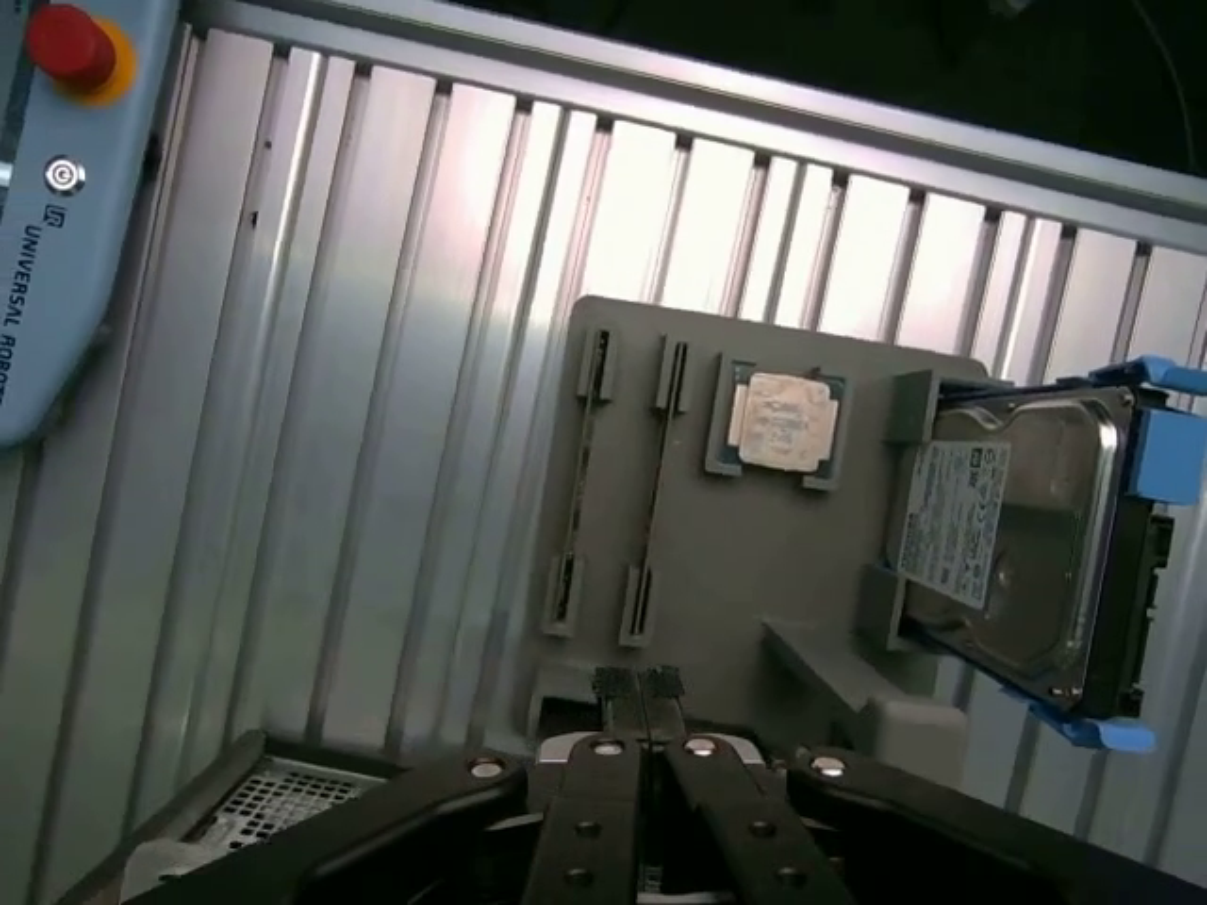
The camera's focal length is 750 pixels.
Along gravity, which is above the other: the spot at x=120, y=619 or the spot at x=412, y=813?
It's the spot at x=412, y=813.

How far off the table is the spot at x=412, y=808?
It's 11 inches up.

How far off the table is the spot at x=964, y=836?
It's 11 inches up.

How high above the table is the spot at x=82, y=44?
Its height is 2 inches.

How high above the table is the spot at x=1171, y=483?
It's 6 inches up.

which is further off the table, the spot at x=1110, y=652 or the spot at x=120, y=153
The spot at x=1110, y=652 is higher.

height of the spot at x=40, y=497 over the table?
It's 0 inches up.

